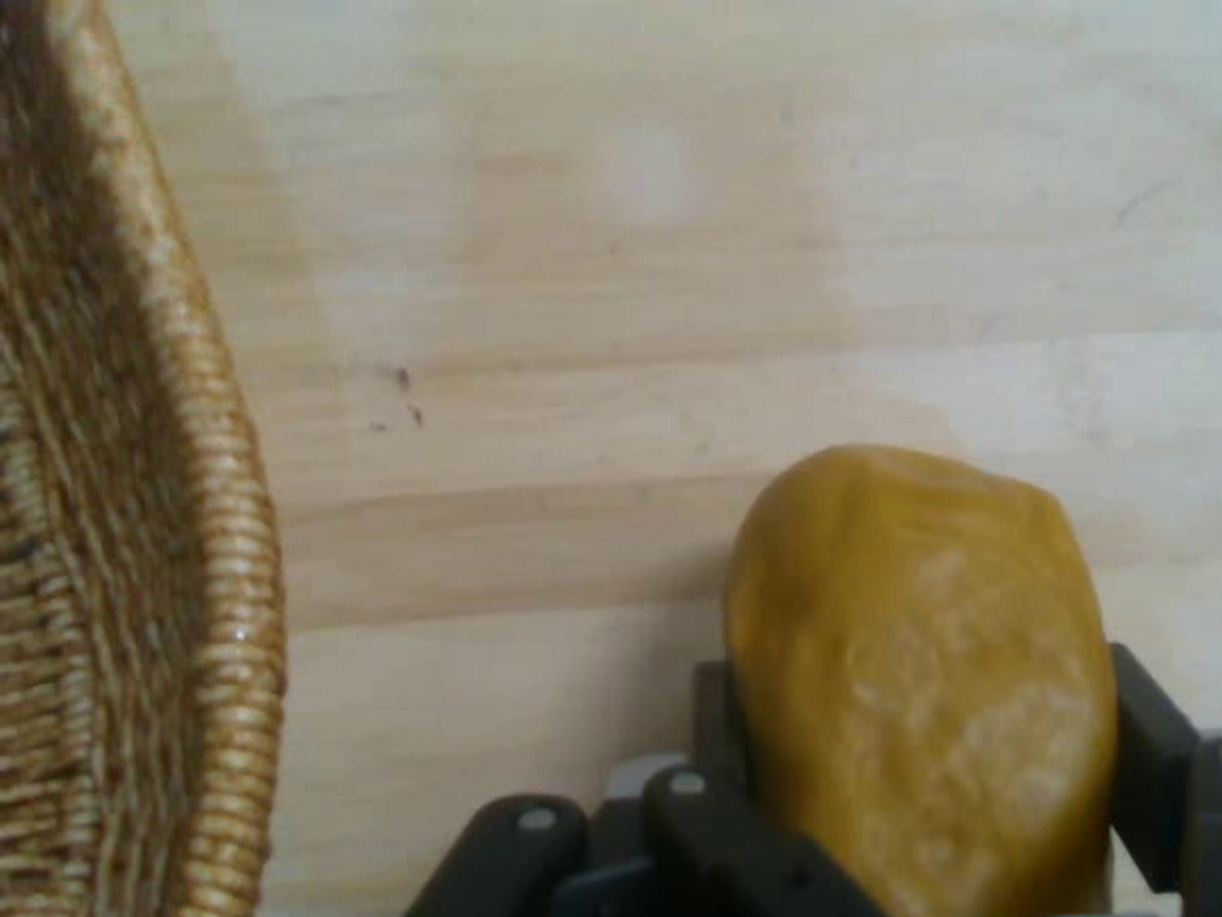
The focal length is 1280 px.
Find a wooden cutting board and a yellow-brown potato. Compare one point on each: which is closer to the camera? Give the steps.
Wooden cutting board: at (742, 278), depth ≈ 25.8 cm
Yellow-brown potato: at (922, 668), depth ≈ 15.5 cm
Compare the depths: 15.5 < 25.8
Closer to the camera: yellow-brown potato
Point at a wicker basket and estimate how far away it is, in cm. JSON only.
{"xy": [149, 638], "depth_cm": 21.5}
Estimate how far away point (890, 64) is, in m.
0.28
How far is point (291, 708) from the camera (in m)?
0.23
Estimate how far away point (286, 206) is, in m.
0.26
